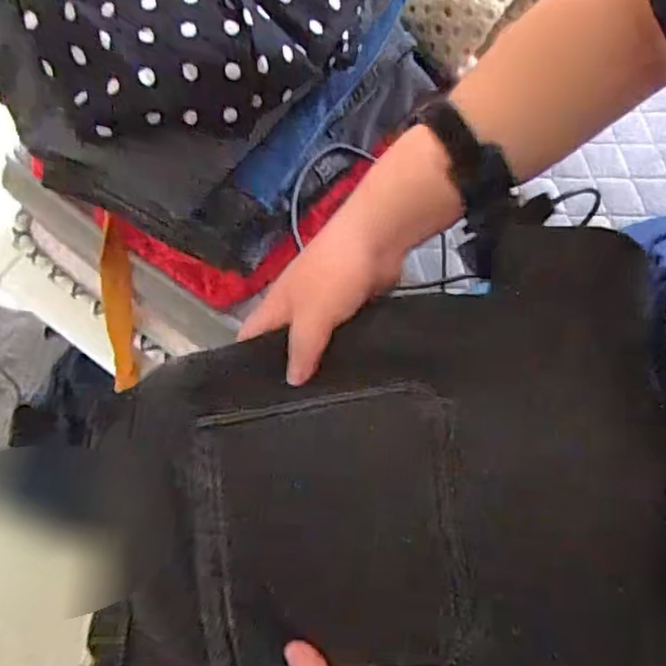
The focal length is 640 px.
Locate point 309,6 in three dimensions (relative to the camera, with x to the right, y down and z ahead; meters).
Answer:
(-0.015, -0.229, 0.442)

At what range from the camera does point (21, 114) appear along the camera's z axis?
44.2 cm

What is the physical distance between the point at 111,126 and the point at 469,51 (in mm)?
358

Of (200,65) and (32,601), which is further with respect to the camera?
(32,601)

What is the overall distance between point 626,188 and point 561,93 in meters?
0.272

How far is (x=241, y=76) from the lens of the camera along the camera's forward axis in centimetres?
40.8

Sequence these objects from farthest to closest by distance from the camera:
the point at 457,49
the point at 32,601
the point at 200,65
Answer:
the point at 32,601, the point at 457,49, the point at 200,65

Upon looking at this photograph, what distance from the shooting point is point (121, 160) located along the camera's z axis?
43.6cm

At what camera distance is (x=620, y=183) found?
24.12 inches

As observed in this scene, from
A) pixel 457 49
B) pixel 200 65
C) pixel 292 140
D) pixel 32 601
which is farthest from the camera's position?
pixel 32 601

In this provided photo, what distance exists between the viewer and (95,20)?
40.8cm

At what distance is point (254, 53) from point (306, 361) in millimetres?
198

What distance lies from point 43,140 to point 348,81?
9.21 inches

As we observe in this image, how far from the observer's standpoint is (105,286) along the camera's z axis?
670 mm

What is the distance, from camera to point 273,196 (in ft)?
1.652

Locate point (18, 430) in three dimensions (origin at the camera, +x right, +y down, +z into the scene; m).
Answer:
(-0.498, 0.153, 1.120)

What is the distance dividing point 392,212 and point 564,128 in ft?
0.435

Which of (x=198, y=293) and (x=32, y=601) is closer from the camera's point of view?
(x=198, y=293)

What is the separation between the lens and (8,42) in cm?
44.0

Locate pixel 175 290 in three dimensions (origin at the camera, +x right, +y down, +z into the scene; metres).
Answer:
(-0.149, -0.043, 0.642)

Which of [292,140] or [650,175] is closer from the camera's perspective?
[292,140]

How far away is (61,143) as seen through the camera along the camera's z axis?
42.8 cm

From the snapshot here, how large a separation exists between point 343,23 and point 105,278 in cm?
35.6
